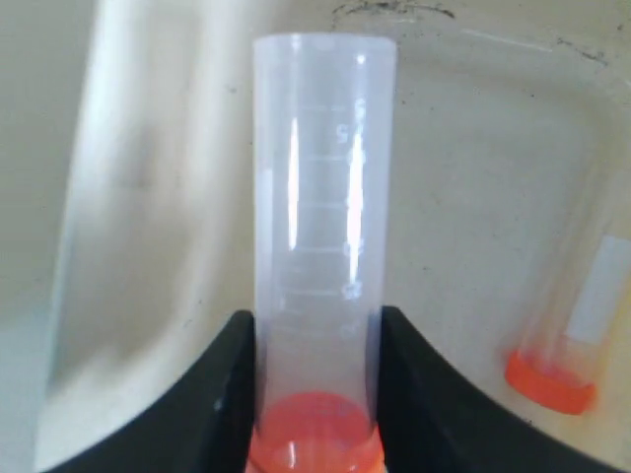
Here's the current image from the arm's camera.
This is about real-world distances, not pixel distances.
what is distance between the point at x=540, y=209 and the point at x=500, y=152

1.2 inches

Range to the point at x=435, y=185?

8.7 inches

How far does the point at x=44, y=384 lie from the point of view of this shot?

10.9 inches

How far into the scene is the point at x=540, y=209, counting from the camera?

8.4 inches

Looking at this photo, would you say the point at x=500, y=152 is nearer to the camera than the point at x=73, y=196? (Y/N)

Y

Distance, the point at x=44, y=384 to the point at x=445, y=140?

10.0 inches

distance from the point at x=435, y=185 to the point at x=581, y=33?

3.3 inches

